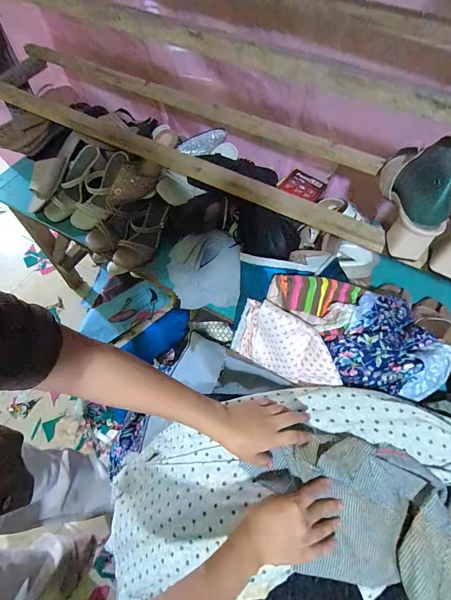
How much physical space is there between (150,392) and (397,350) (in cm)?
41.1

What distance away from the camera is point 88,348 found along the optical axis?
344 mm

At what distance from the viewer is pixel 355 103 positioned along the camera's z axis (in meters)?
0.660

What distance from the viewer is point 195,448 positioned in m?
0.537

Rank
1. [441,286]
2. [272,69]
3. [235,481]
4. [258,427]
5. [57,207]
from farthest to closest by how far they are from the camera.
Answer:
[57,207]
[441,286]
[272,69]
[235,481]
[258,427]

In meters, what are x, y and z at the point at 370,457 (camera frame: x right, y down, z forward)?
(0.220, 0.239, 0.474)

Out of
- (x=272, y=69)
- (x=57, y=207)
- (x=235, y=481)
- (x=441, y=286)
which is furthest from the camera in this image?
(x=57, y=207)

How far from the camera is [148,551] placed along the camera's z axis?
1.704ft

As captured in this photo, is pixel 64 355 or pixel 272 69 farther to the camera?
pixel 272 69

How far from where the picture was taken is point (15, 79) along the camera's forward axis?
0.773 metres

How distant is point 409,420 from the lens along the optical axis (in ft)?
1.666

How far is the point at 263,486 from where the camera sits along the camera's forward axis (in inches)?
18.66

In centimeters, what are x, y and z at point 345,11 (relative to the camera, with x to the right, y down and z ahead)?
(17.3, -41.9, 43.5)

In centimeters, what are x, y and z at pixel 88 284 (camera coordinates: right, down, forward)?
(-64.2, -7.5, 141.3)

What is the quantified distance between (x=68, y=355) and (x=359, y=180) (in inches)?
32.54

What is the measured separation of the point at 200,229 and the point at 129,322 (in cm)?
74.1

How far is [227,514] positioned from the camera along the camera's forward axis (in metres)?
0.465

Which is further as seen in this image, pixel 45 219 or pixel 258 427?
pixel 45 219

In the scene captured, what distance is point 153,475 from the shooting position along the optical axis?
22.39 inches

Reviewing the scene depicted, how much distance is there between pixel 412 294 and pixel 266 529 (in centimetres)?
62.2

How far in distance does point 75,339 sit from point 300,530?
1.184ft

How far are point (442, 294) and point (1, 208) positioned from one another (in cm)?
192.5

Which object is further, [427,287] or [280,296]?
[427,287]
